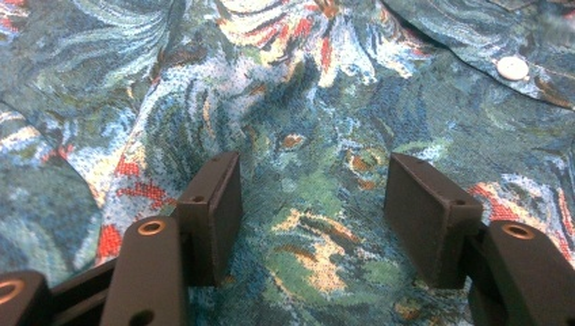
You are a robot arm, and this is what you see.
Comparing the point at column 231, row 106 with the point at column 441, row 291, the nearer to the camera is the point at column 441, row 291.
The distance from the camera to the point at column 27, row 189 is 10.9 cm.
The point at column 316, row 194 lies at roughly 10.9 cm from the camera.
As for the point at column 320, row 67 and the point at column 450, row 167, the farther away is the point at column 320, row 67.
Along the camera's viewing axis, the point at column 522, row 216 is 10.4 cm out.
